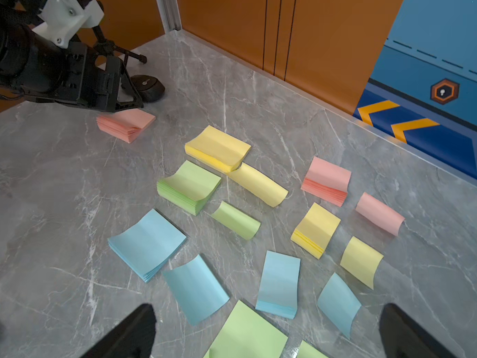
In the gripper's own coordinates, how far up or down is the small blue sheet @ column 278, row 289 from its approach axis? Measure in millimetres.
The gripper should go 174 mm down.
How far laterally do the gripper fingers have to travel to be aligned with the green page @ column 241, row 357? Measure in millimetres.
Should be 33 mm to the left.
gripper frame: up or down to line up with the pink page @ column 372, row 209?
Move the gripper down.
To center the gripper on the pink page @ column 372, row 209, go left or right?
From what I can see, right.
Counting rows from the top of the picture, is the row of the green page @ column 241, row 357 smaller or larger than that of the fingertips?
The row number is larger for the green page @ column 241, row 357.
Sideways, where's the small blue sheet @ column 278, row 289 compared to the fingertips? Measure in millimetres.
13 mm to the right, more or less.
